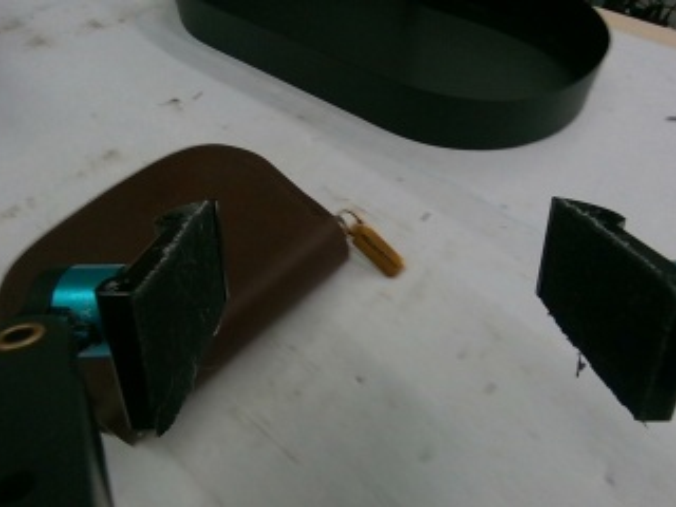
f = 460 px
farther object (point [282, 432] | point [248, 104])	Point [248, 104].
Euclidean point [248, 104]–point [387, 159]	8.9 centimetres.
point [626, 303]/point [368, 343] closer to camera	Point [626, 303].
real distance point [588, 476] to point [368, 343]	7.9 centimetres.
